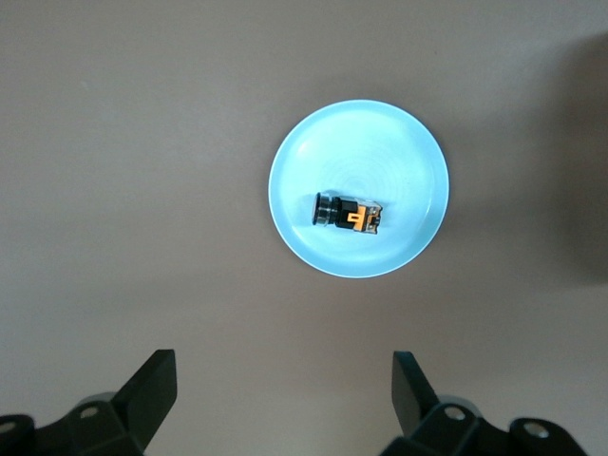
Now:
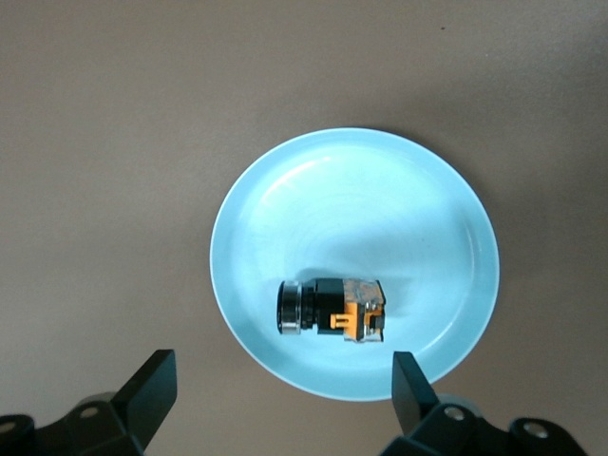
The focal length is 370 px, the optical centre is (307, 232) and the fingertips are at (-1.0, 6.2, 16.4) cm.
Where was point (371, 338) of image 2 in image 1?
[370, 231]
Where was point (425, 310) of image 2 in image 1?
[401, 223]
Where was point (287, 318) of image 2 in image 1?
[321, 214]
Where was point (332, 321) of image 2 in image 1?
[349, 217]
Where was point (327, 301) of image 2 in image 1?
[347, 204]
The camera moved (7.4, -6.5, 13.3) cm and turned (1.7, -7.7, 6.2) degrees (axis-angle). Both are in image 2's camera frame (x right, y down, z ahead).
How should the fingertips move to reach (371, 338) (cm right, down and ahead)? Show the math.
In image 1: (370, 231)
Lens distortion: small
With the camera's turn undone = (370, 231) rotated by (-1.7, 7.7, -6.2) degrees = (423, 232)
Shift in y = 232 - 338 = -106 px
Pixels from centre = 232 - 232 = 0 px
Depth = (focal length * move down - pixels from centre * move ahead) / shift = (370 * (-6.5) - 0 * 13.3) / (-106) = (-2405 - 0) / (-106) = -2405 / (-106) = 22.7 cm
Right of the camera ~ 4.0 cm
Down from the camera ~ 6.6 cm
From the fingertips = (right, down, depth) - fingertips = (4.0, 6.6, 22.7) - (-1.0, 6.2, 16.4) = (5.0, 0.4, 6.3) cm
Between the fingers? no
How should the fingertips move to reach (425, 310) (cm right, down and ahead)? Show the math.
In image 1: (401, 223)
Lens distortion: small
With the camera's turn undone = (401, 223) rotated by (-1.7, 7.7, -6.2) degrees = (455, 221)
Shift in y = 221 - 310 = -89 px
Pixels from centre = 221 - 232 = -11 px
Depth = (focal length * move down - pixels from centre * move ahead) / shift = (370 * (-6.5) - (-11) * 13.3) / (-89) = (-2405 - (-146.3)) / (-89) = -2258.7 / (-89) = 25.4 cm
Right of the camera = (x - centre x) * depth / focal length = (425 - 307) * 25.4 / 370 = 8.1 cm
Down from the camera = (y - centre y) * depth / focal length = (310 - 232) * 25.4 / 370 = 5.4 cm
From the fingertips = (right, down, depth) - fingertips = (8.1, 5.4, 25.4) - (-1.0, 6.2, 16.4) = (9.1, -0.8, 9.0) cm
Between the fingers? no
